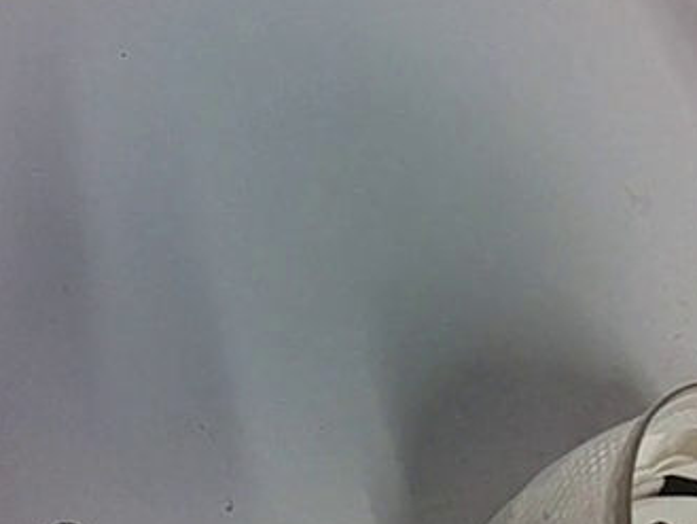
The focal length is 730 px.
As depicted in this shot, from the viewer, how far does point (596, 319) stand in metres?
0.398

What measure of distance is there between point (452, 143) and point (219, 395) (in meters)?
0.201

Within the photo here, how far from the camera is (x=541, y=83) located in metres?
0.451

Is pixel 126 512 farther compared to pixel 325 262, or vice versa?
pixel 325 262

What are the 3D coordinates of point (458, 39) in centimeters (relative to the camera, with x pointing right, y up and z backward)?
(7.3, 14.6, -45.8)

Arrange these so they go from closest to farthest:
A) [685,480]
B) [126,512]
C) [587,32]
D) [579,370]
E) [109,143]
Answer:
[685,480] < [126,512] < [579,370] < [109,143] < [587,32]

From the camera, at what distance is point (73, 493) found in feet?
1.129

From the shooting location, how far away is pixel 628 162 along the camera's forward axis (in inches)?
17.16

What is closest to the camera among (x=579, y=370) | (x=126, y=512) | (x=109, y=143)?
(x=126, y=512)

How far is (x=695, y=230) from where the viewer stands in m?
0.422

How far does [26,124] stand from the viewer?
1.358 feet

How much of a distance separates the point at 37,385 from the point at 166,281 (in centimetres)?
9.2

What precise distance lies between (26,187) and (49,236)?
37 millimetres

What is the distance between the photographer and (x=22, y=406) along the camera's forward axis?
35.6cm

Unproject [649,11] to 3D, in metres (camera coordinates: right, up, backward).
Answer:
(0.224, 0.183, -0.484)

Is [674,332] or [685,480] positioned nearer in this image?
[685,480]

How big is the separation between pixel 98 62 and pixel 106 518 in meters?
0.275

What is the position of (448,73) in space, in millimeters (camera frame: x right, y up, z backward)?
(63, 120, -448)

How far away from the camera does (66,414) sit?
0.358m

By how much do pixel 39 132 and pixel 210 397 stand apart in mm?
194

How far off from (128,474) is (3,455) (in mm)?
70

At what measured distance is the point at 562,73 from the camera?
0.455 meters

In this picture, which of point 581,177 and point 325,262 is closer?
point 325,262
